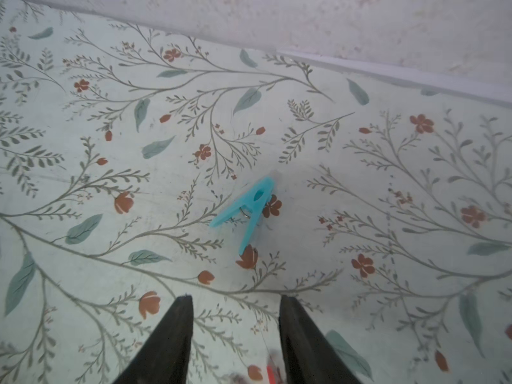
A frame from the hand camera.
Question: In image terms, is the teal clothespin located at (x=252, y=208) left of the end effector? (yes/no)
Answer: no

Question: Advance the TCP 4 inches along its approach direction: would it remain short of the teal clothespin located at (x=252, y=208)? (yes/no)
Answer: no

